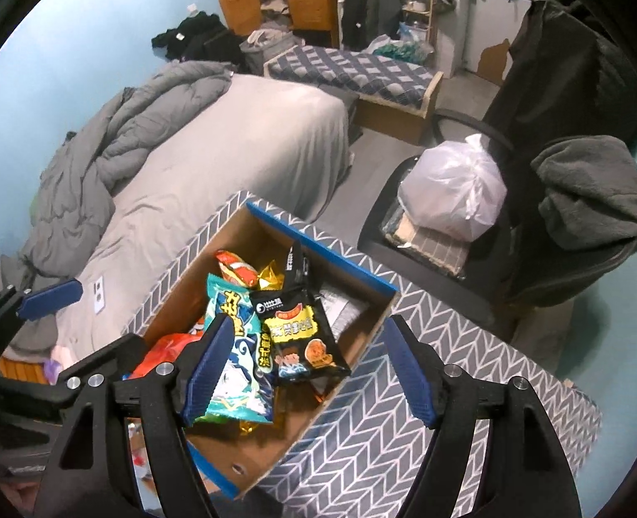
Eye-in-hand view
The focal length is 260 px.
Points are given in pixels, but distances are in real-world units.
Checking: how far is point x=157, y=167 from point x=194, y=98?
Somewhere around 40.7 cm.
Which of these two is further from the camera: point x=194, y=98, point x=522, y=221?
I'd go with point x=194, y=98.
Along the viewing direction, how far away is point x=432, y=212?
Close to 52.9 cm.
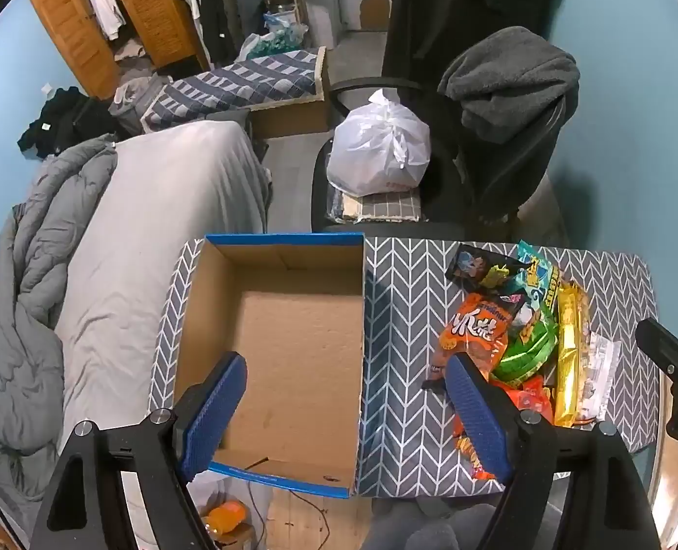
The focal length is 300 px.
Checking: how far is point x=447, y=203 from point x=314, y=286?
Somewhere around 47.2 cm.
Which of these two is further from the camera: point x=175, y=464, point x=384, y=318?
I'd go with point x=384, y=318.
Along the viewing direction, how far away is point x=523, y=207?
Close to 99.9 cm.
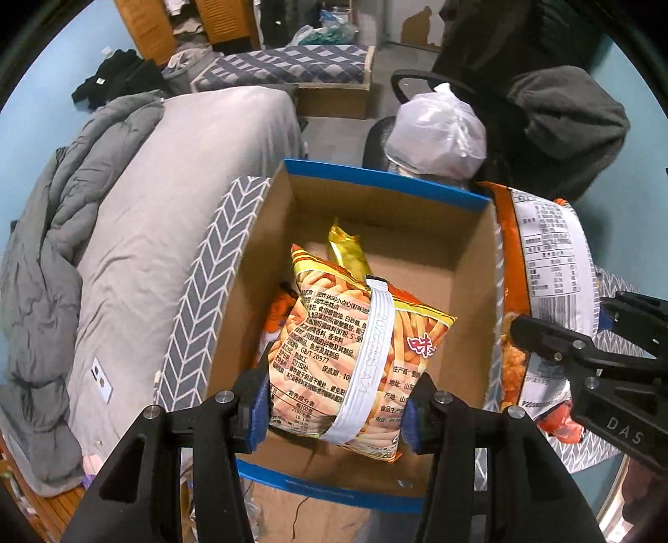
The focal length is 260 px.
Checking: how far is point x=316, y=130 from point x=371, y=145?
Somewhere around 82.4 cm.
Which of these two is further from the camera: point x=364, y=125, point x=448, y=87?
I'd go with point x=364, y=125.
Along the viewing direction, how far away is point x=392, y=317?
Close to 9.0 cm.
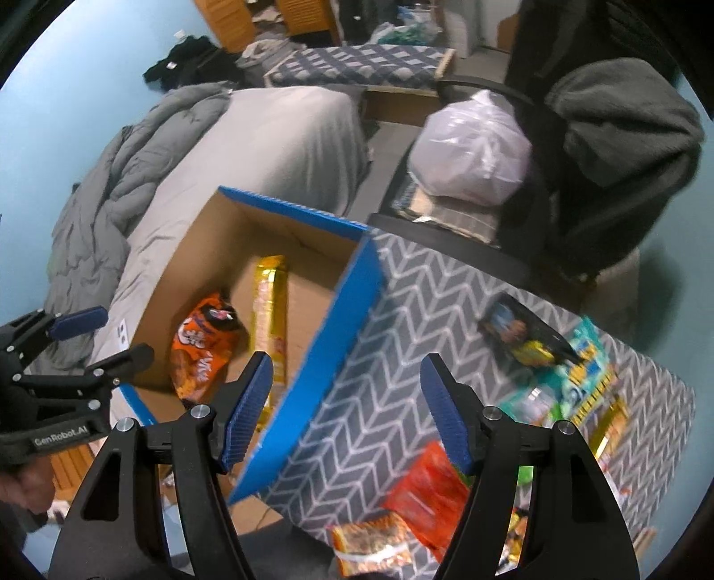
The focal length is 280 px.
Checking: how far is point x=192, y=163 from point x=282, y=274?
Somewhere around 101.2 cm.
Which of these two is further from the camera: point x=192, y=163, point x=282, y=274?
I'd go with point x=192, y=163.
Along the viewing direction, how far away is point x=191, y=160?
Close to 99.4 cm.
